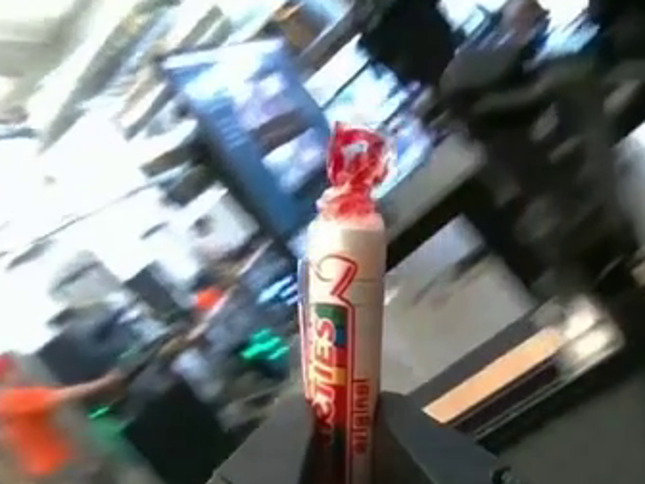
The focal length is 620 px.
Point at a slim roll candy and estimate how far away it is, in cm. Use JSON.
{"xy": [342, 379], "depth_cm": 9.8}
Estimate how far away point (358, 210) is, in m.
0.096
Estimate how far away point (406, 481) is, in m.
0.087
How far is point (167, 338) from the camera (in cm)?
475.3
